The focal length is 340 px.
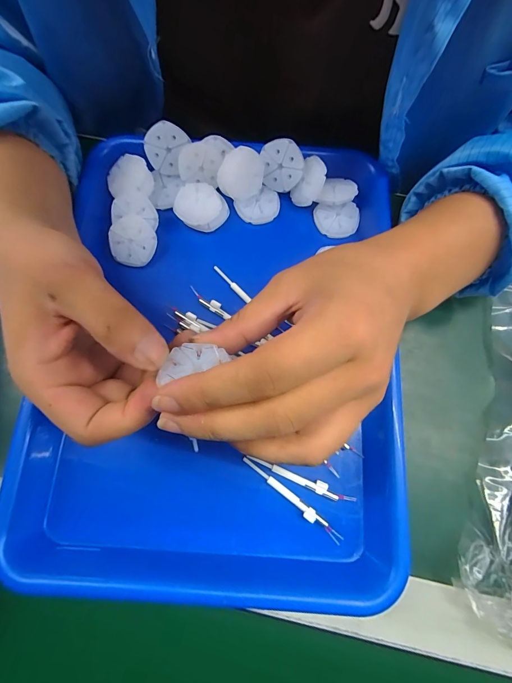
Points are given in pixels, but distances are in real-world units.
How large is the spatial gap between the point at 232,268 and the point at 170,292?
5.4 centimetres

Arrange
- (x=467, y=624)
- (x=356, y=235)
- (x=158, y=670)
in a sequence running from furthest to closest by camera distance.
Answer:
(x=158, y=670)
(x=356, y=235)
(x=467, y=624)

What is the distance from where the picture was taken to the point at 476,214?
8.27 inches

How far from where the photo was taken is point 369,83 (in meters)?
0.23

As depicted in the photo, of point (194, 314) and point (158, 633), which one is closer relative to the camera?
point (194, 314)

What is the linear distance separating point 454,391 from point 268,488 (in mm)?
162

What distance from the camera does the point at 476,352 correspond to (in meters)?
0.27

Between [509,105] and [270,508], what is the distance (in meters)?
0.32

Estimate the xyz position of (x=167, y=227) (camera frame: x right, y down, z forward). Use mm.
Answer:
(-74, -95, 279)

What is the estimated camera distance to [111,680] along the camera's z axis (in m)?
0.44

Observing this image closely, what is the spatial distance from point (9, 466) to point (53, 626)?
1.427ft

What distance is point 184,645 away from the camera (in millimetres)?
466

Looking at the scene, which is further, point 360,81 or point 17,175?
point 360,81

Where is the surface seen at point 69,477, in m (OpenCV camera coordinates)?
(-0.129, 0.094, 0.231)

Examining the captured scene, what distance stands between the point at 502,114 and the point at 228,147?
0.20 m

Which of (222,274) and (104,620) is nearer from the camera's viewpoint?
(222,274)

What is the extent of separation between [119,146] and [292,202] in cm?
15.0

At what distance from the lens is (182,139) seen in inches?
10.73

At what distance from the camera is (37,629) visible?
0.47 metres

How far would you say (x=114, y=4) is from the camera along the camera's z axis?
23.2cm

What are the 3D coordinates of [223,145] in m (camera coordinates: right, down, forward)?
(-0.027, -0.160, 0.274)

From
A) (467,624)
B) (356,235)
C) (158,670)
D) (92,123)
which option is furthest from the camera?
(158,670)

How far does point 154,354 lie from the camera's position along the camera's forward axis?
0.530 feet
